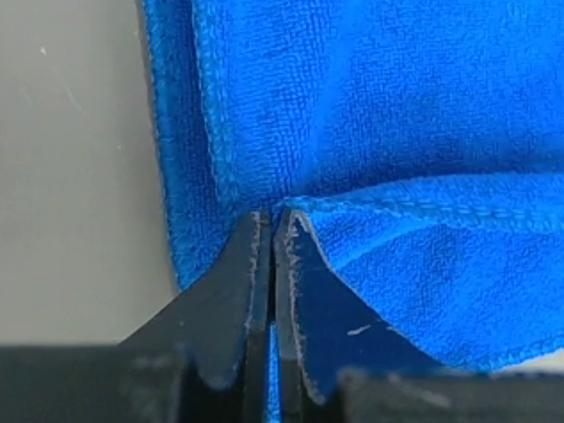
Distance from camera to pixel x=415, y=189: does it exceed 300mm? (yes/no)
no
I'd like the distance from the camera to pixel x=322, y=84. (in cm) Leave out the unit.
16.2
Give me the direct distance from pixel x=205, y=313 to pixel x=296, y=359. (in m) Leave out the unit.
0.019
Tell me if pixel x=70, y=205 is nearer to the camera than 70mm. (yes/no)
no
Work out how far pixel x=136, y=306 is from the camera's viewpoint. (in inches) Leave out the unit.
6.4
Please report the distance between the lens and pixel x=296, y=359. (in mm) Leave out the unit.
77
